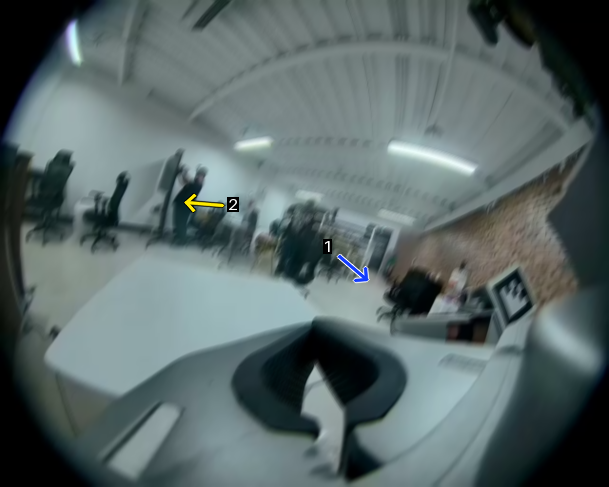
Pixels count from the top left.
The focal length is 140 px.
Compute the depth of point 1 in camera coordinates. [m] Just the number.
5.33

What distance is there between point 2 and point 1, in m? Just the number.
6.02

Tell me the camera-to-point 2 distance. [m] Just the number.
2.24

